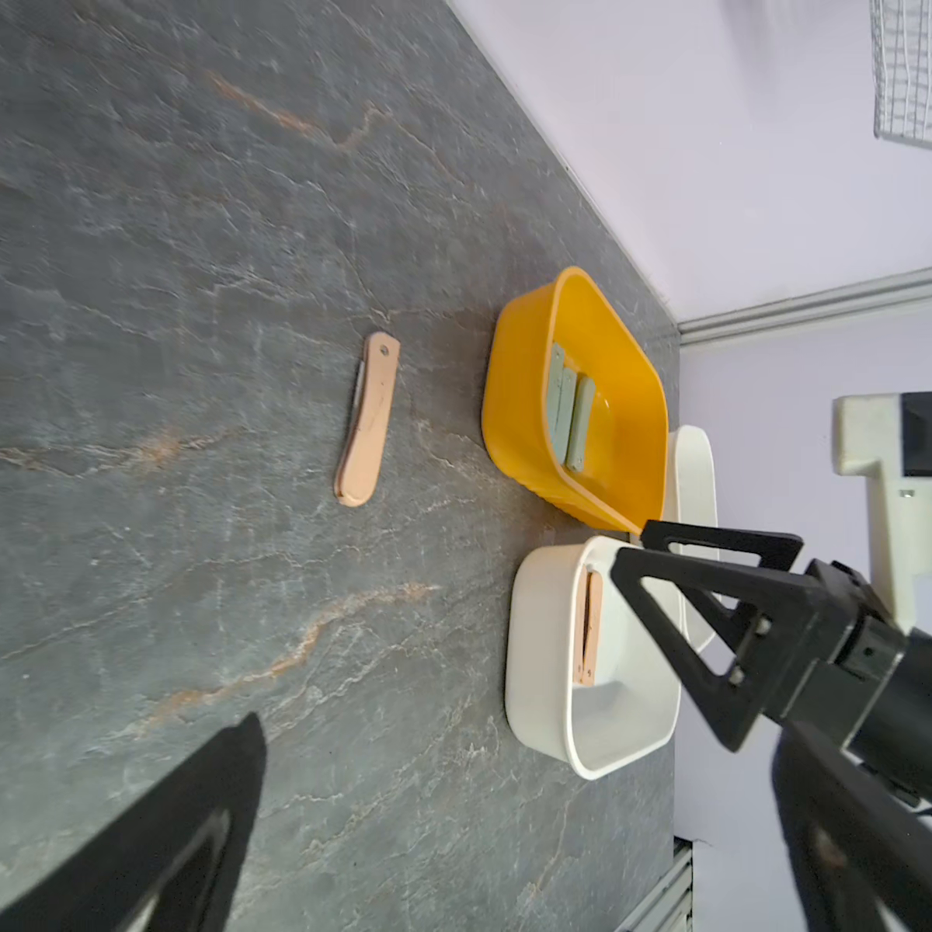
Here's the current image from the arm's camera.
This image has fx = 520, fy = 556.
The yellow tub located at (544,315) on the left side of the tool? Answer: no
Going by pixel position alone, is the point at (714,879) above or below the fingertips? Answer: below
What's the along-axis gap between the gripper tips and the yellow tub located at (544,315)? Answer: ~31.3cm
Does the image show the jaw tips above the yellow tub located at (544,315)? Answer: no
